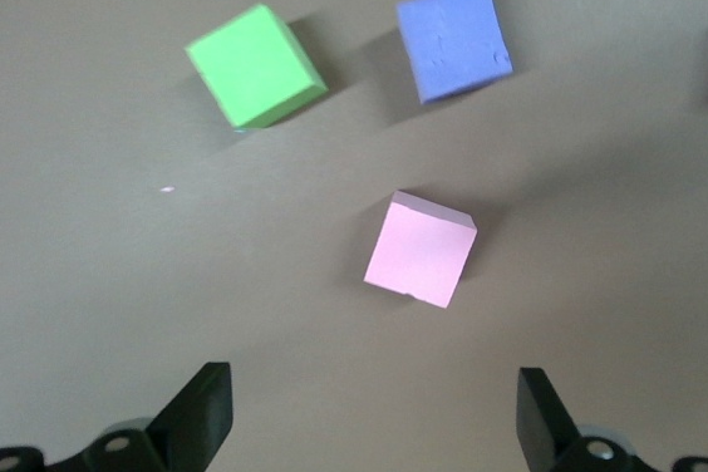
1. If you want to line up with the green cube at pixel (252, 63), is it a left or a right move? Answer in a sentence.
To reach the green cube at pixel (252, 63), the hand has to go left.
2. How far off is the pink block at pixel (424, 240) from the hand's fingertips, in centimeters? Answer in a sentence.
The pink block at pixel (424, 240) lies roughly 17.4 cm from the fingertips.
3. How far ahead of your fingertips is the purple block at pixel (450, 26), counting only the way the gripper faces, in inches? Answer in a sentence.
In the pointing direction, the distance still to close between the jaws and the purple block at pixel (450, 26) is 6.3 in.
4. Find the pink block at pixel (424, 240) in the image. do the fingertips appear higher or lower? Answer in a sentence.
In the image, the fingertips appear lower than the pink block at pixel (424, 240).
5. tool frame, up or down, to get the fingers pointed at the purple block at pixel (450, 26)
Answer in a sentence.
To aim directly at the purple block at pixel (450, 26), the end effector must shift, in its own frame, up.
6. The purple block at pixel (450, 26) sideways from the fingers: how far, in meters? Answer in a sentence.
For the fingers to line up with the purple block at pixel (450, 26), the hand should shift 0.038 m right.
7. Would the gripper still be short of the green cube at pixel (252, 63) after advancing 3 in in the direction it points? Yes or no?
yes
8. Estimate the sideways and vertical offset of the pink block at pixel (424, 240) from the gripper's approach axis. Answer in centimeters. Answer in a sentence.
To center the pink block at pixel (424, 240) on the tool axis, the gripper moves 2.3 cm right and 2.5 cm up.
